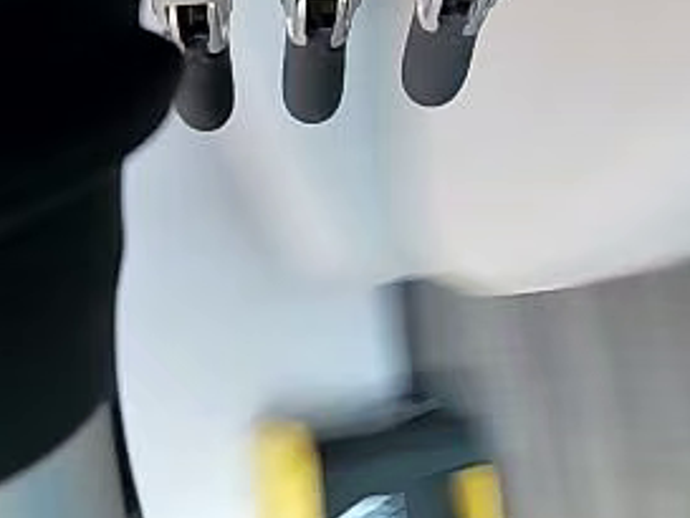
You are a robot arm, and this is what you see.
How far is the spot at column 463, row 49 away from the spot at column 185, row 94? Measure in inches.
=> Around 2.4 in.
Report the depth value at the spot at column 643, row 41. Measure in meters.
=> Close to 0.512 m.
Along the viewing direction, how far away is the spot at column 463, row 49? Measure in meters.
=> Close to 0.166 m.
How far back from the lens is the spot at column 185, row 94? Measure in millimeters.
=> The camera is 163 mm from the spot at column 185, row 94.
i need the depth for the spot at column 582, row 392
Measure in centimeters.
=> Somewhere near 126.4 cm.
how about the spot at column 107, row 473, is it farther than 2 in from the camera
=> yes
